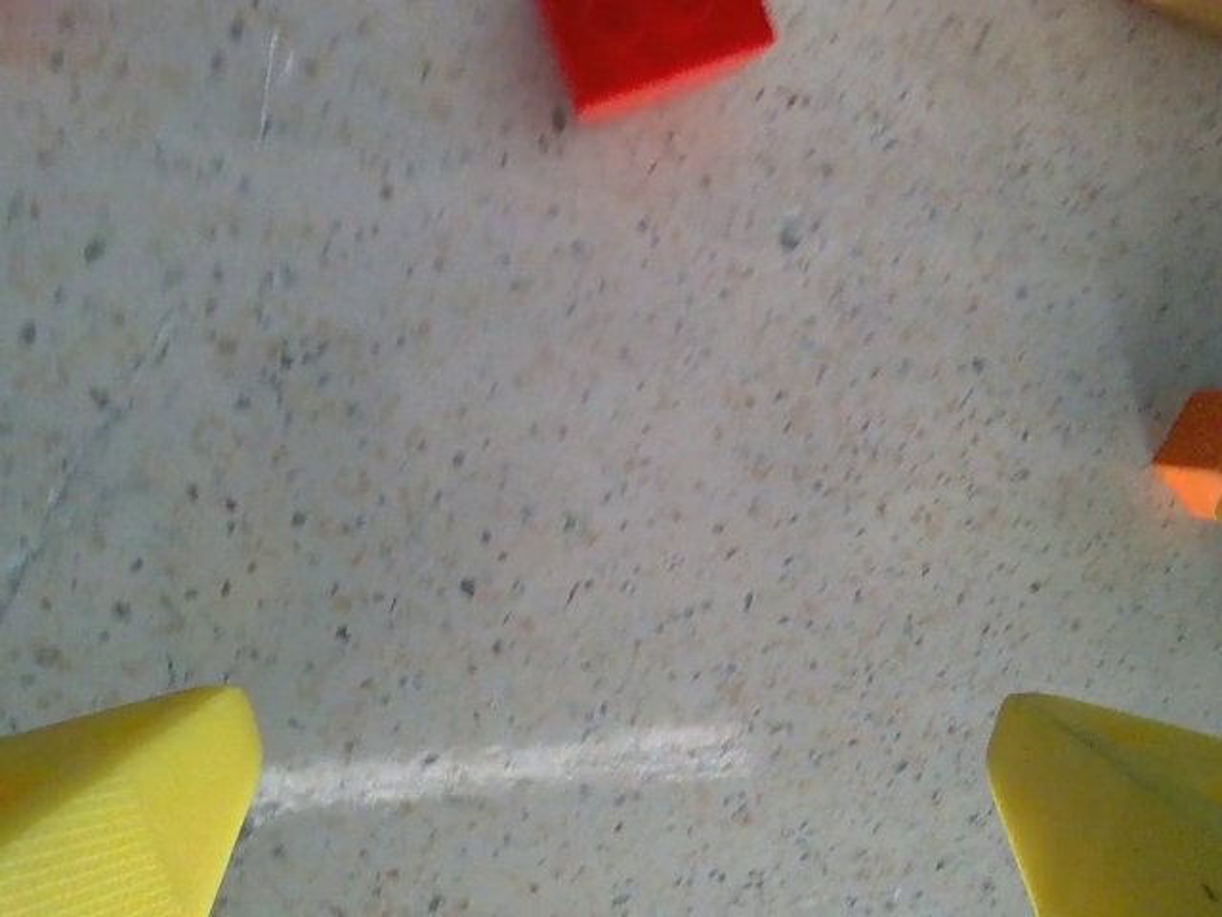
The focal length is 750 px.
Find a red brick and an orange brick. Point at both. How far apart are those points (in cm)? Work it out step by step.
Red brick: at (655, 50), depth ≈ 14.6 cm
Orange brick: at (1194, 455), depth ≈ 23.7 cm
Offset in the image plane ≈ 19.6 cm
Depth offset = 23.7 − 14.6 = 9.1 cm
Straight-line distance = √(offset in the image plane² + depth offset²) = √(19.6² + 9.1²) = 21.6 cm
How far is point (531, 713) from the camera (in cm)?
17.4
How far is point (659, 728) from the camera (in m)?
0.187
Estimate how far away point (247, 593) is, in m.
0.150
